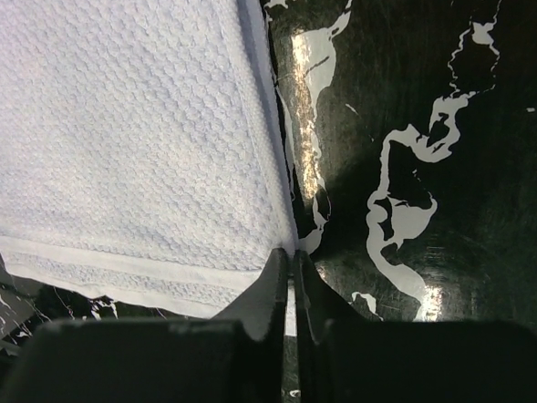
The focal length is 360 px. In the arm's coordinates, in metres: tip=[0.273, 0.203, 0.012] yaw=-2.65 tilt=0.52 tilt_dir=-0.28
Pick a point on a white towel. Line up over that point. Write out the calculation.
White towel: at (144, 197)
Spot straight below the gripper: (291, 259)
Error right in the picture ≈ -0.067 m
Error up in the picture ≈ 0.020 m
Picture right, in the arm's axes = (cos(yaw), sin(yaw)) = (cos(-2.65), sin(-2.65)) = (-0.882, -0.472)
Picture up, in the arm's axes = (-sin(yaw), cos(yaw)) = (0.472, -0.882)
Move = error right × picture right + error up × picture up = -0.067 × (-0.882, -0.472) + 0.020 × (0.472, -0.882) = (0.069, 0.014) m
Target = tip + move = (0.273, 0.203) + (0.069, 0.014) = (0.342, 0.217) m
Distance to move = √(0.069² + 0.014²) = 0.070 m
Lined up before the move (within 0.02 m)? 0.070 ≥ 0.02, so no
